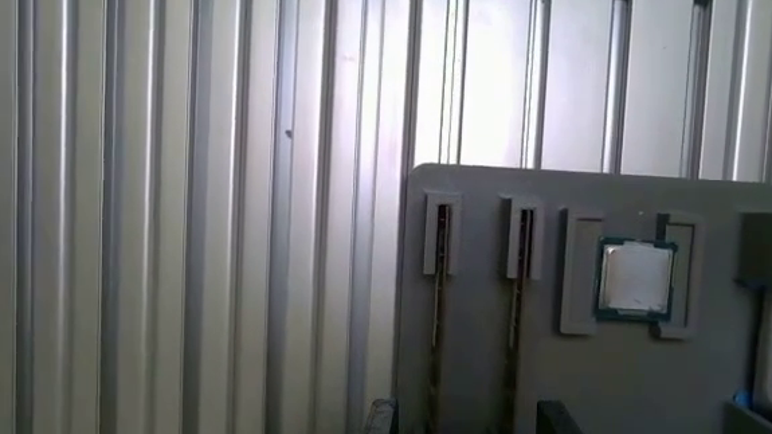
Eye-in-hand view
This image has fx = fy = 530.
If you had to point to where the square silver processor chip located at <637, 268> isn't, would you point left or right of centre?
left
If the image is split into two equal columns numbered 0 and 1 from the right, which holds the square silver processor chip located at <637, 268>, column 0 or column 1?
column 0
